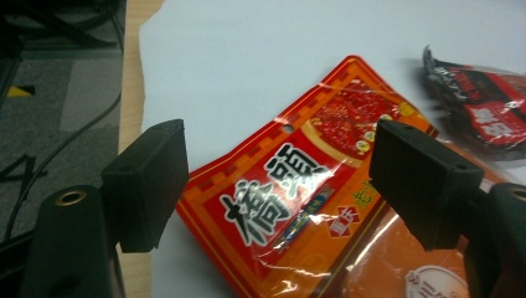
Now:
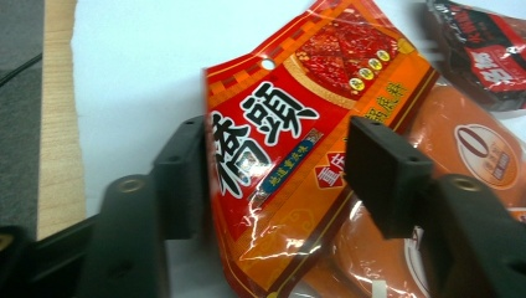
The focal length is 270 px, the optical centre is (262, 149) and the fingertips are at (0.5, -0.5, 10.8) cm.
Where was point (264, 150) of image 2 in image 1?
[285, 203]
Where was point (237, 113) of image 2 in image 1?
[262, 174]
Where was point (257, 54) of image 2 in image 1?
[279, 120]
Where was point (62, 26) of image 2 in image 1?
[134, 113]
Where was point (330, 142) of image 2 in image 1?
[340, 197]
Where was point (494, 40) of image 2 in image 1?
[493, 96]
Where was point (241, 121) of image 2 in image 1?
[265, 180]
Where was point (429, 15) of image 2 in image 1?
[430, 77]
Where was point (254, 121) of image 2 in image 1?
[277, 178]
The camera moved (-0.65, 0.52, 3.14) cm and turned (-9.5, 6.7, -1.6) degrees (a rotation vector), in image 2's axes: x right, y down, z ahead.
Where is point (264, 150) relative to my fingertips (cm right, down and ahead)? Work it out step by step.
Match in image 1: (285, 203)
Lens distortion: small
Corrected for the turn = (285, 203) rotated by (9.5, -6.7, 1.6) degrees = (252, 158)
Shift in x = 252 − 264 = -12 px
Pixels from centre = 252 − 262 = -10 px
Depth = (focal length × move right − pixels from centre × move ahead) / shift = (270 × (-0.65) − (-10) × 3.14) / (-12) = (-175.5 − (-31.4)) / (-12) = -144.1 / (-12) = 12.0 cm
Right of the camera = (x − centre x) × depth / focal length = (264 − 262) × 12.0 / 270 = 0.1 cm
Down from the camera = (y − centre y) × depth / focal length = (150 − 149) × 12.0 / 270 = 0.0 cm
Offset = (right, down, depth) − fingertips = (0.1, 0.0, 12.0) − (0.5, -0.5, 10.8) = (-0.4, 0.5, 1.2) cm
Would closing now pinch that exact spot? maybe
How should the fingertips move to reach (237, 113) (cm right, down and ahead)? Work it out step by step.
Match in image 1: (262, 174)
Lens distortion: small
Corrected for the turn = (262, 174) rotated by (9.5, -6.7, 1.6) degrees = (230, 129)
Shift in y = 129 − 113 = 16 px
Pixels from centre = 129 − 149 = -20 px
Depth = (focal length × move down − pixels from centre × move ahead) / shift = (270 × 0.52 − (-20) × 3.14) / 16 = (140.4 − (-62.8)) / 16 = 203.2 / 16 = 12.7 cm
Right of the camera = (x − centre x) × depth / focal length = (237 − 262) × 12.7 / 270 = -1.2 cm
Down from the camera = (y − centre y) × depth / focal length = (113 − 149) × 12.7 / 270 = -1.7 cm
Offset = (right, down, depth) − fingertips = (-1.2, -1.7, 12.7) − (0.5, -0.5, 10.8) = (-1.7, -1.2, 1.9) cm
Would closing now pinch that exact spot? no
